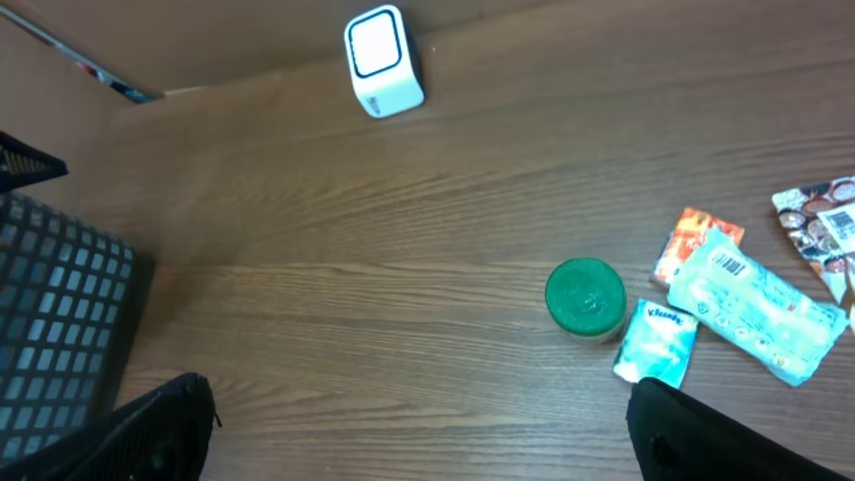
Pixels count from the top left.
How far must you still advance to be level with the barcode seen at (x=726, y=261) (metres)?

0.254 m

sideways offset the barcode seen at (x=726, y=261) vs gripper
(Unit: metres)

0.255 m to the right

How far in the gripper's pointing direction does the teal packet seen at (x=655, y=353) lie beyond the fingertips (metres)?

0.232 m

Looking at this frame, should the TCP go left to align with the teal packet seen at (x=655, y=353)?

Nope

